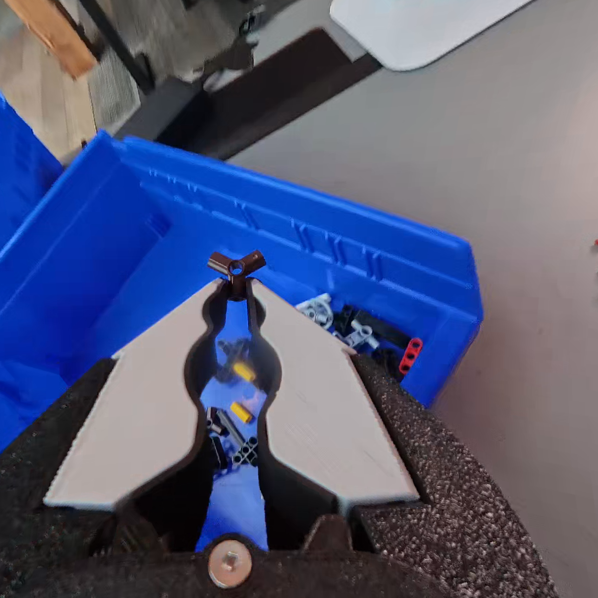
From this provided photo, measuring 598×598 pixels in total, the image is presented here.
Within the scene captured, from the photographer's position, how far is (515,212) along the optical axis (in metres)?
0.275

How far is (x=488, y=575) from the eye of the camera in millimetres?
56

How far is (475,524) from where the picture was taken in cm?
6.3

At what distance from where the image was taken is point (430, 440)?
0.253ft

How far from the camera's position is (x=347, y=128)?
0.353 metres

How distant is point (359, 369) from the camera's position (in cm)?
9.4

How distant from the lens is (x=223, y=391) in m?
0.268

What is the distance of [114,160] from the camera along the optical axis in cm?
29.5

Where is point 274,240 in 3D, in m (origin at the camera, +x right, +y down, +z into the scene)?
(-0.020, -0.038, 0.257)

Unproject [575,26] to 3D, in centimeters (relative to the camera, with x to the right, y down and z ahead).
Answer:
(20.1, -20.2, 33.0)

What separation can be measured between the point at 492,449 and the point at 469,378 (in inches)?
1.56

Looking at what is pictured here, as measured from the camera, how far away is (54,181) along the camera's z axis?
43.4 centimetres

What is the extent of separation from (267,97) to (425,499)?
0.421 meters

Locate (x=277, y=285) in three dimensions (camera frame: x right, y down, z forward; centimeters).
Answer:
(-2.1, -0.9, 29.8)

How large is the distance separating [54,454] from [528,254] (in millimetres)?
277
